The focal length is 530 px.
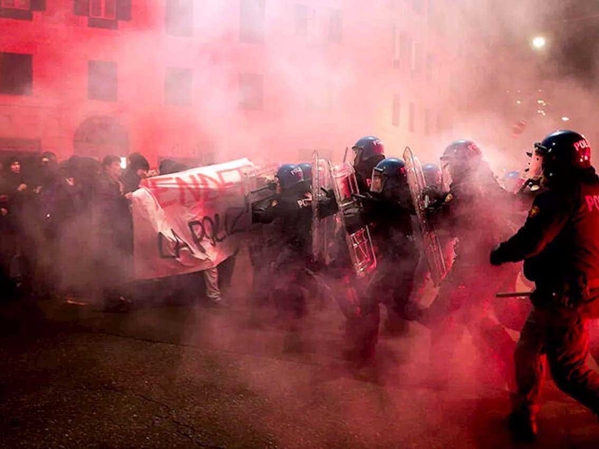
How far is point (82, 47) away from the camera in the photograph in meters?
14.5

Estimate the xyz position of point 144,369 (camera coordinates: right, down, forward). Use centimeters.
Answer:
(-96, 90, 322)

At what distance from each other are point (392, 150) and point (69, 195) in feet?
53.8

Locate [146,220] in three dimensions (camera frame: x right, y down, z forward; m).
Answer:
(-1.33, -0.03, 4.54)

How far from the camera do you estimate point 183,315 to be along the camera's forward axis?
14.7ft

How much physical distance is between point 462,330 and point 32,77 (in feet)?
49.8

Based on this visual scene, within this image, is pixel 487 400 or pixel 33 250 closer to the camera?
pixel 487 400

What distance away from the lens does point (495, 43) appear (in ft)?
21.4

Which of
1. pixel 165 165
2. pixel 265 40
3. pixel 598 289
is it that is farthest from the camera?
pixel 265 40

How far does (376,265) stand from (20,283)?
144 inches

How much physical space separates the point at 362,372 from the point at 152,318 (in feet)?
6.45

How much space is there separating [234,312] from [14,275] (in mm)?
2349

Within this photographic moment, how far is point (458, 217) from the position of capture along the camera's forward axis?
321 cm

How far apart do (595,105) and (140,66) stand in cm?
1211

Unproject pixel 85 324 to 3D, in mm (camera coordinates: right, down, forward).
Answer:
(-1689, 788, 4106)

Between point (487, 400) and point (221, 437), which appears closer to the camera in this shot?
point (221, 437)

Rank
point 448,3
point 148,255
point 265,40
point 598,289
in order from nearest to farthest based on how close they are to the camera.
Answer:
1. point 598,289
2. point 148,255
3. point 448,3
4. point 265,40

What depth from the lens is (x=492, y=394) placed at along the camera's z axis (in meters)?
2.97

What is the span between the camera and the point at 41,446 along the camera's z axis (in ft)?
7.51

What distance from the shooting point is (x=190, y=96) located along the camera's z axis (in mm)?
15001

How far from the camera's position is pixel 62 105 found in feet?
48.3

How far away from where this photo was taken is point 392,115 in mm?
17437

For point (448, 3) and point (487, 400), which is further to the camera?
point (448, 3)
